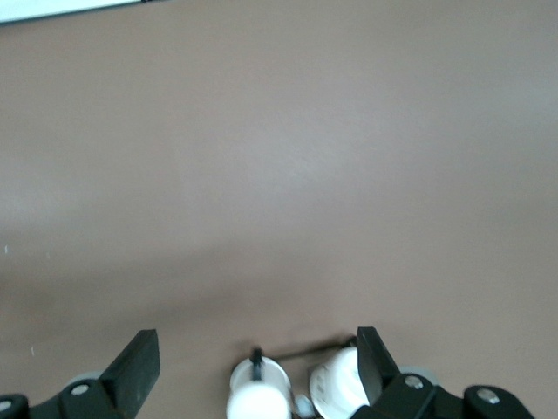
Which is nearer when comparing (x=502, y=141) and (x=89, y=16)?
(x=89, y=16)

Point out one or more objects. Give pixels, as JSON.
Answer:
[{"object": "mugs", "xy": [260, 393]}]

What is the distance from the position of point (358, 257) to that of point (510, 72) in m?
0.445

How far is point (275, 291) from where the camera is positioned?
2.024 ft

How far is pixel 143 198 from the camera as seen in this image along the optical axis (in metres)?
0.595

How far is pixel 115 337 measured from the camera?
604 mm

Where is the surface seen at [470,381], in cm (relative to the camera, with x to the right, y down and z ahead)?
(36.7, 33.0, 64.9)

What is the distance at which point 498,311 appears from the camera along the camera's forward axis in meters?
0.644

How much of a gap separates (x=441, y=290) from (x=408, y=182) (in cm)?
21.4

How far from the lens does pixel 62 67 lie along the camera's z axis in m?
0.575

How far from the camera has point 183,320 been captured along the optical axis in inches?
24.00

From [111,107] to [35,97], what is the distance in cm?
12.8

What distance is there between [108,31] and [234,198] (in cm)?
35.8

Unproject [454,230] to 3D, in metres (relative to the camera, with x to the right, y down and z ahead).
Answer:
(0.326, 0.036, 0.631)

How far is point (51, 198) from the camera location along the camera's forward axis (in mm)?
584

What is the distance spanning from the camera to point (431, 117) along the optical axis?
617mm
